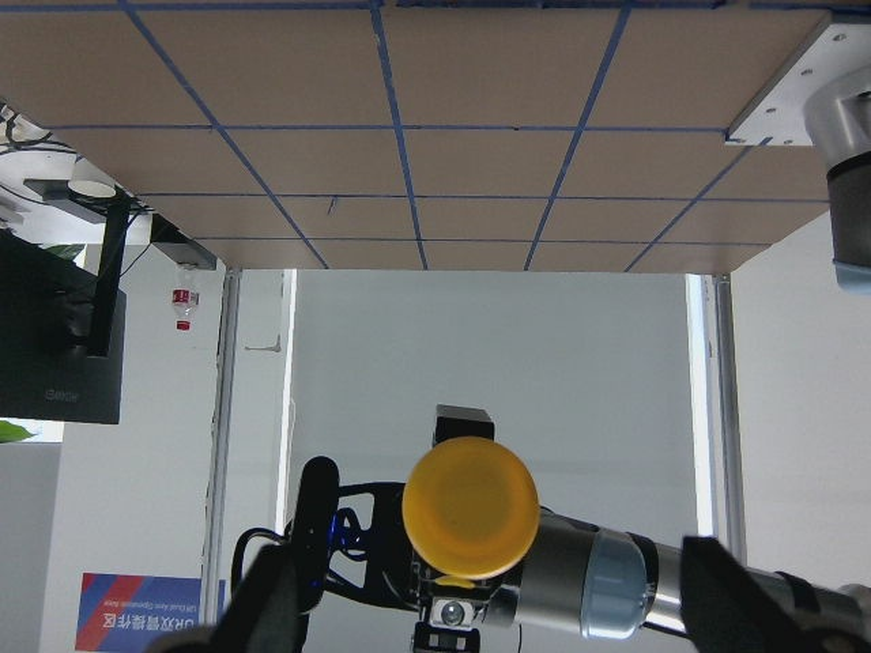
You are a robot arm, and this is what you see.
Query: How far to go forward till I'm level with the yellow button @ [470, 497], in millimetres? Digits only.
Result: 18
